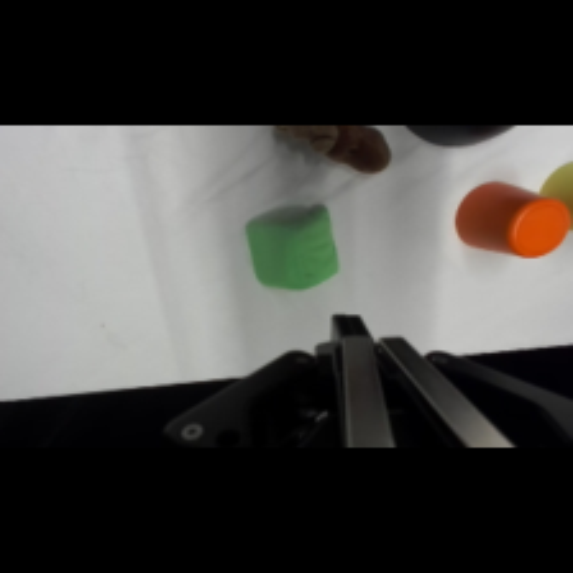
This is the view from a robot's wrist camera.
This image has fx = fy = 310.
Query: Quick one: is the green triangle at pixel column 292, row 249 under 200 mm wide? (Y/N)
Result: Y.
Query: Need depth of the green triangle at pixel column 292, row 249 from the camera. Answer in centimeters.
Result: 32.1 cm.
